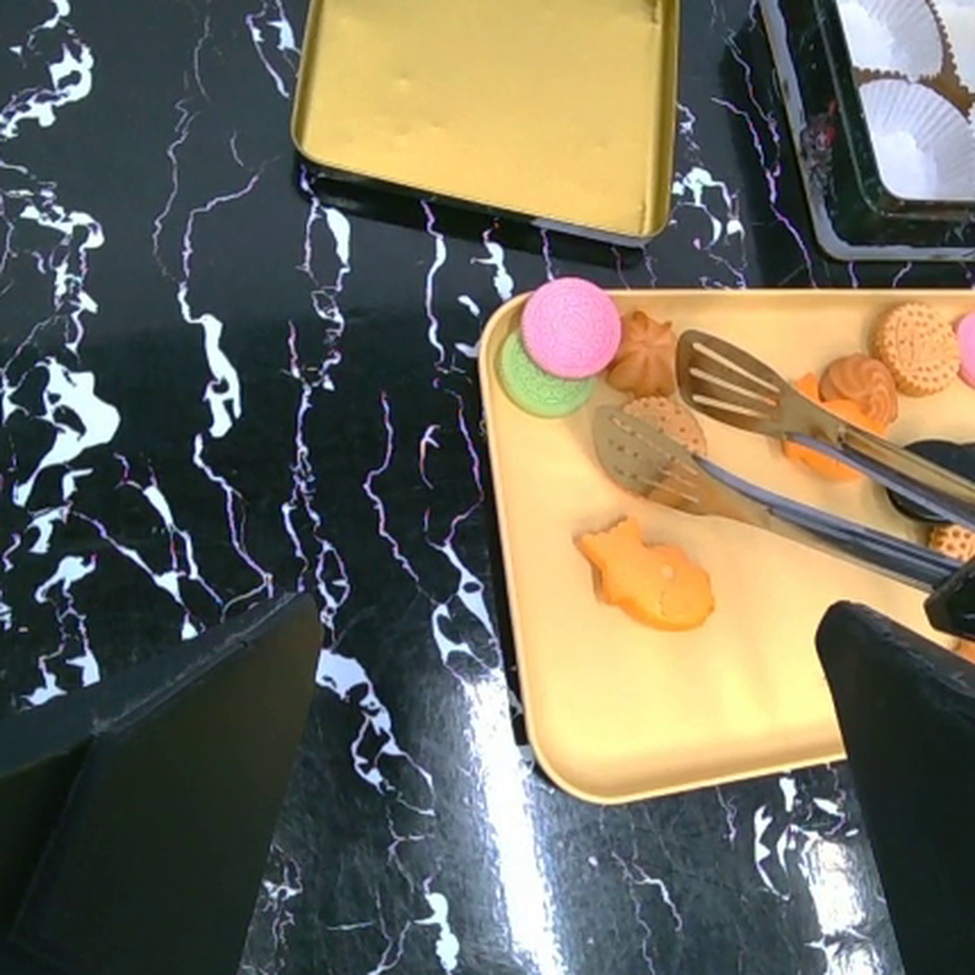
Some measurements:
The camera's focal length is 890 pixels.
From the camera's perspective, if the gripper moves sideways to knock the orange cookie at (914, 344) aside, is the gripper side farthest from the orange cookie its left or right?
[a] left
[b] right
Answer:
[a] left
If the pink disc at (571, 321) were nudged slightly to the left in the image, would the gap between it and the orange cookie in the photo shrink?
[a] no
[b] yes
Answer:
[a] no
